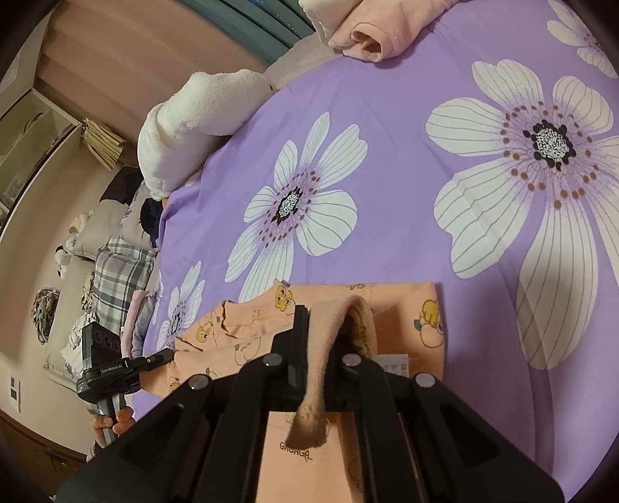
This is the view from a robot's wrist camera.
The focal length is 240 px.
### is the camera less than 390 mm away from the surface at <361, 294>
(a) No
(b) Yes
b

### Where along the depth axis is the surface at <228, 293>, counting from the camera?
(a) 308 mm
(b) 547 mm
a

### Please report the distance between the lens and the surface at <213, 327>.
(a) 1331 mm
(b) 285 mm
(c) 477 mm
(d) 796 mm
b

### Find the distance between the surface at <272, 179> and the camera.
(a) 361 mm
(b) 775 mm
a

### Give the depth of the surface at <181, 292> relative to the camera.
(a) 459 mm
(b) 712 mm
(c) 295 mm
a

